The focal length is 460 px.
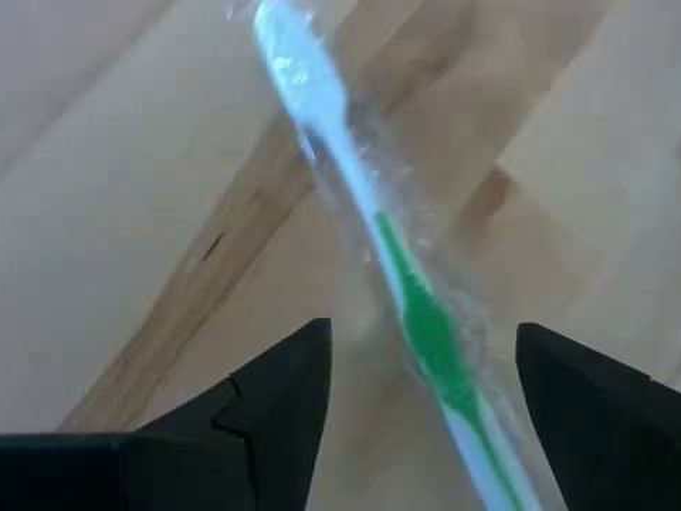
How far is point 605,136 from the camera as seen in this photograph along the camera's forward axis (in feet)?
0.434

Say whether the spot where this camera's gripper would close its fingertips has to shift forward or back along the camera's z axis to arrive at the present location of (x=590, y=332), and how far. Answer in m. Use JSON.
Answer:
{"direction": "forward", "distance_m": 0.021}

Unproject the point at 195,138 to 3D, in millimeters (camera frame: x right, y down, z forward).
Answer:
(-35, -29, 117)

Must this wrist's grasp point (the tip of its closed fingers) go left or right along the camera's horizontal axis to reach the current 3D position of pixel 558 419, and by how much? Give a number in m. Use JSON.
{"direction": "right", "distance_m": 0.020}

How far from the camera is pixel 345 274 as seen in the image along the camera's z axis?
4.74 inches

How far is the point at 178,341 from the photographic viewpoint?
0.374ft

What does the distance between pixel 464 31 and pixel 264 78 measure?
0.058 meters

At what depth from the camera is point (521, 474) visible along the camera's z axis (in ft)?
0.397

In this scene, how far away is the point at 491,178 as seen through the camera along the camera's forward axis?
0.127 meters

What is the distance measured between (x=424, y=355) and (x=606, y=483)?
0.054 meters

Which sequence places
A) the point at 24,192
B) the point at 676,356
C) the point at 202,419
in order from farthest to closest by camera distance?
1. the point at 676,356
2. the point at 24,192
3. the point at 202,419

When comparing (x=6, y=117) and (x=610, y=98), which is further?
(x=610, y=98)

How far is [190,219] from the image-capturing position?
116 mm

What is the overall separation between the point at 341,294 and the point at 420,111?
2.15 inches

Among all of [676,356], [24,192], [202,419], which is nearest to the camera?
[202,419]

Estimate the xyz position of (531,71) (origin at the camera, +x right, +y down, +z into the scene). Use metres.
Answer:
(0.056, -0.054, 0.130)

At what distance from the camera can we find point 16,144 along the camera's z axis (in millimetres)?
111

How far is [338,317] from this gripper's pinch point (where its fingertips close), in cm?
2.4

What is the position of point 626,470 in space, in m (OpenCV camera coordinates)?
(0.041, 0.031, 0.062)

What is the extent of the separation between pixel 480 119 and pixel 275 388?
9.5 centimetres

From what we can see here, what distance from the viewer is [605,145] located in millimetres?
132

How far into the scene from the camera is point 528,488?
0.121m

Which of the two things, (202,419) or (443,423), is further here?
(443,423)

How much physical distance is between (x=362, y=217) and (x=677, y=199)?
10.2cm

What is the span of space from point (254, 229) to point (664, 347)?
0.418 feet

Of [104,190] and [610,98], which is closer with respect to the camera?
[104,190]

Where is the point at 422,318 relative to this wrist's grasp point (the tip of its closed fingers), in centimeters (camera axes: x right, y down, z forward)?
(0.0, -0.4, 0.7)
